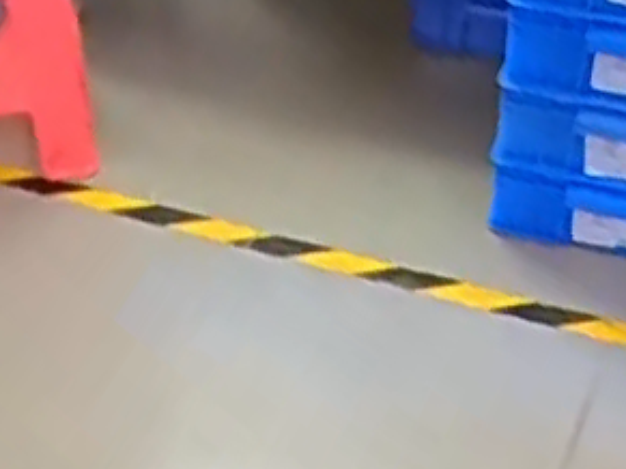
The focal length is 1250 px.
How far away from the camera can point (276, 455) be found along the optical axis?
1189 millimetres

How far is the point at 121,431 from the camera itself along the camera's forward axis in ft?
5.320

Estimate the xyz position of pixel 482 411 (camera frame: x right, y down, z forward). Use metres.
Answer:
(0.195, 0.202, 1.426)

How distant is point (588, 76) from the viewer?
1320 millimetres

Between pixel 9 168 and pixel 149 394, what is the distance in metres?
0.332

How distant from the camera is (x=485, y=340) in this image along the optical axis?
1387 millimetres

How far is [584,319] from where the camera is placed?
4.441 ft

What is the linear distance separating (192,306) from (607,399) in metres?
0.524

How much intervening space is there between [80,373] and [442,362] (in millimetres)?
477

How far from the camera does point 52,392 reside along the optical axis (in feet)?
5.326

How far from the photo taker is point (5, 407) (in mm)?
1647

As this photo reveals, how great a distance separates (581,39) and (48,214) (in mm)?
669

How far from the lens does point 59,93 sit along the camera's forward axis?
1.505 meters

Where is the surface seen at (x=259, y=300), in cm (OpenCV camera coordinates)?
(-6.2, 7.7, 147.9)

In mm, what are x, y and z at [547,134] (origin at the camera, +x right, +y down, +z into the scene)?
(263, -112, 1383)

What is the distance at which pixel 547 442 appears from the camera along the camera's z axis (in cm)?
139.5
